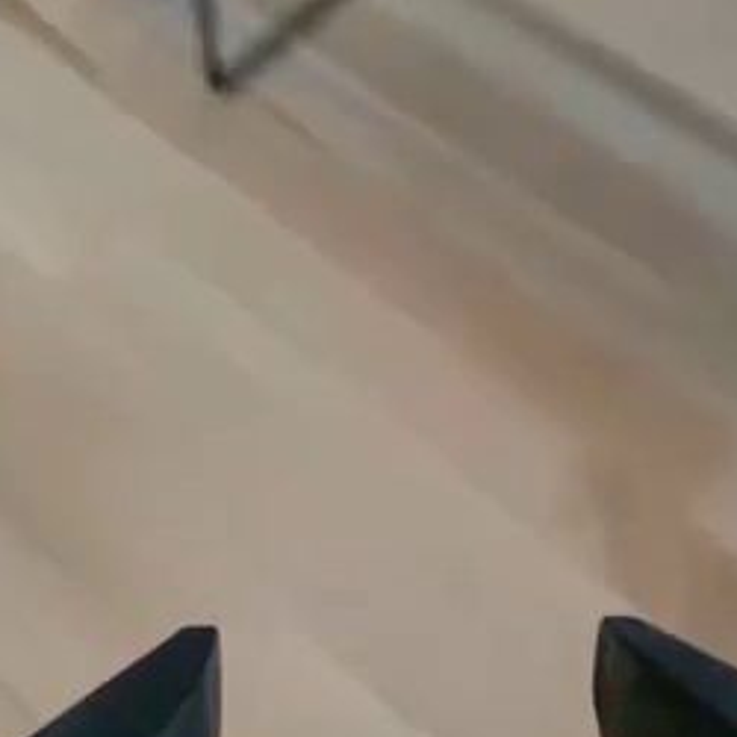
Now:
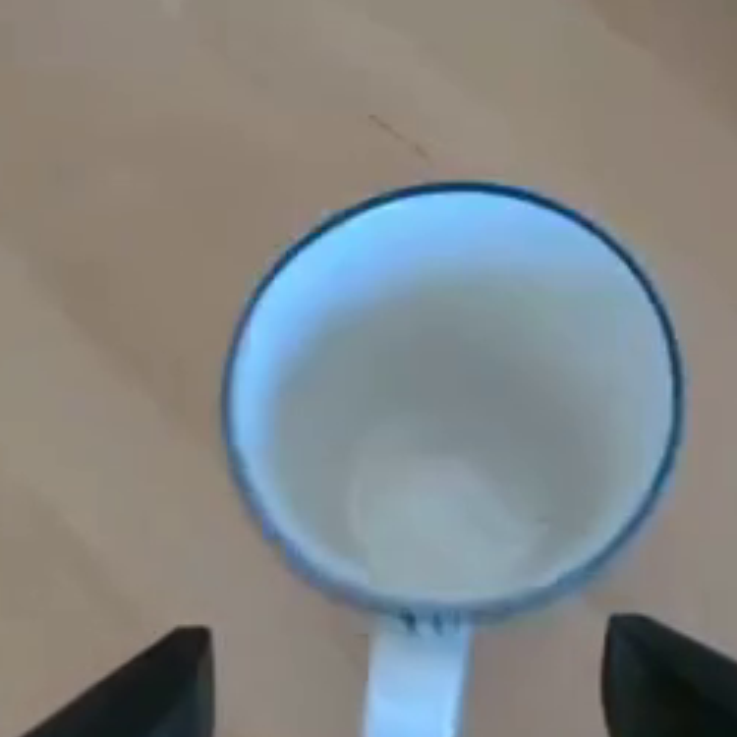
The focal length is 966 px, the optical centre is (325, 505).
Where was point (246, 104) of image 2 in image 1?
[118, 351]
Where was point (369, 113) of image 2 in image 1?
[209, 355]
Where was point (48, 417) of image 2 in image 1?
out of view
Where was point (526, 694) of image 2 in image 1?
out of view
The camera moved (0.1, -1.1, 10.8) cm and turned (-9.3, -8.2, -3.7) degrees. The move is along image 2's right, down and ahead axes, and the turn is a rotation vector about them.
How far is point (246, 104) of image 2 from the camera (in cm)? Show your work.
Match in image 1: (118, 351)
Lens distortion: small
Corrected for the turn = (118, 351) rotated by (9.3, 8.2, 3.7) degrees = (270, 180)
Disparity in y = 180 − 104 = 76 px
Pixels from centre = 180 − 505 = -325 px
Depth = (focal length × move down − pixels from centre × move ahead) ÷ disparity = (966 × (-1.1) − (-325) × 10.8) ÷ 76 = (-1062.6 − (-3510)) ÷ 76 = 2447.4 ÷ 76 = 32.2 cm
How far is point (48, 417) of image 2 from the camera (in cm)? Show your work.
Match in image 1: out of view, so can't triangulate
Depth by eye ≈ 30.0 cm
